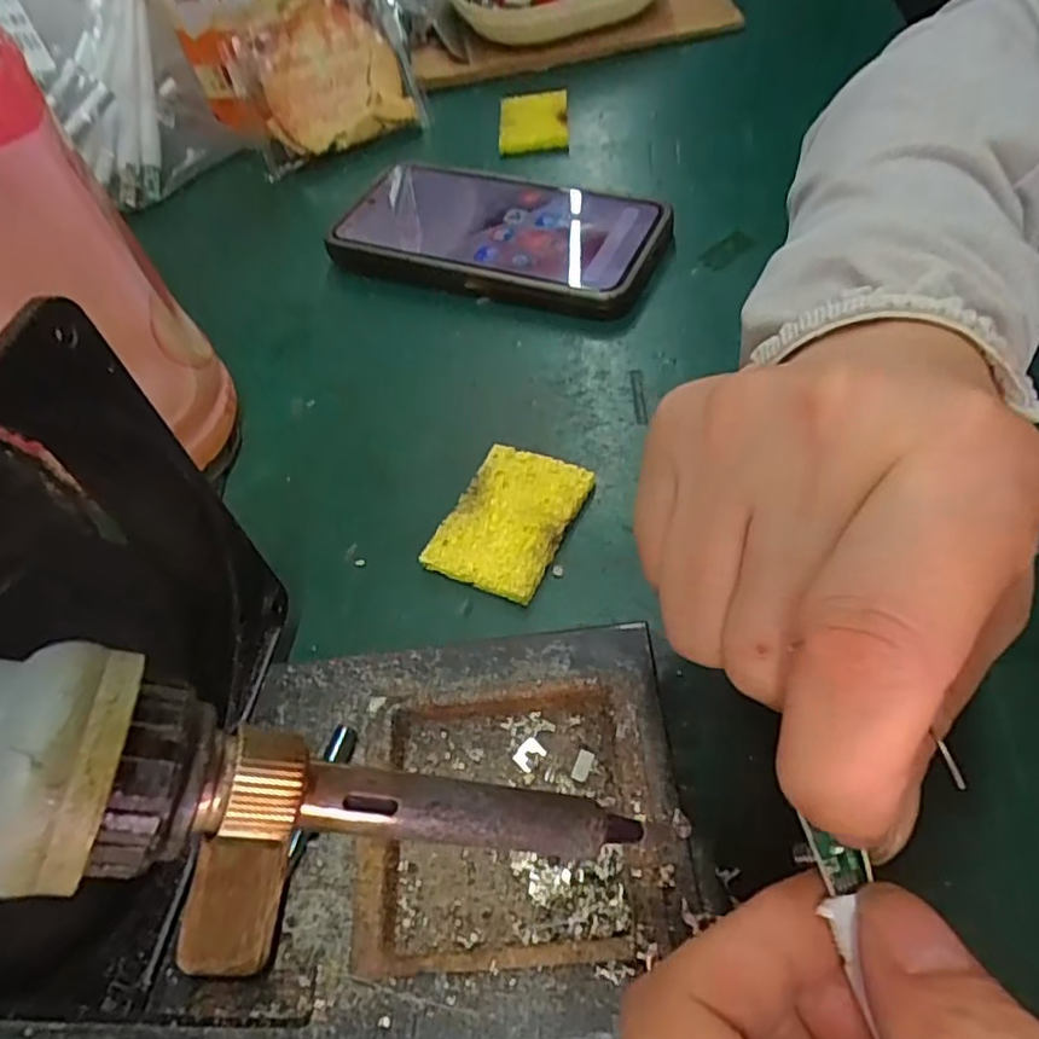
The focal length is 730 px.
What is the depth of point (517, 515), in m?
0.247
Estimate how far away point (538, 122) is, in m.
0.407
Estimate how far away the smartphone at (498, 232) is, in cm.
34.2
